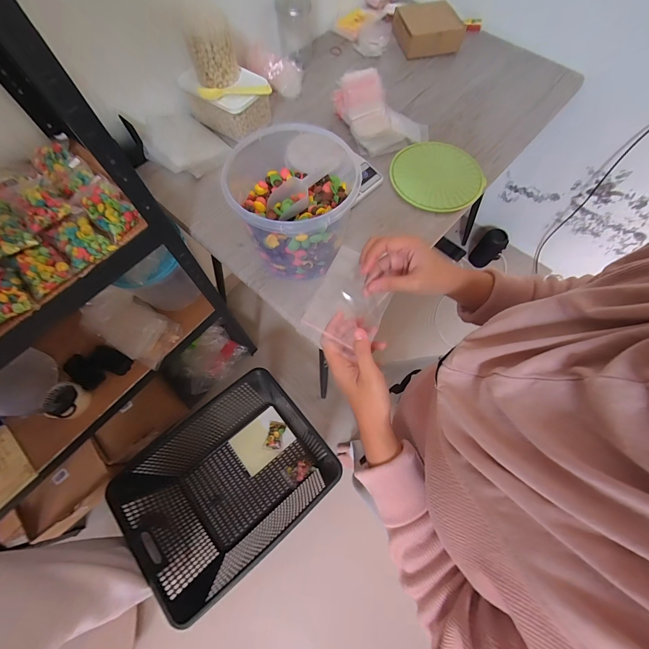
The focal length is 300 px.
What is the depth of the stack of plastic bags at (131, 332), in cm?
80.9
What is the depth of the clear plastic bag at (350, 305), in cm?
34.6
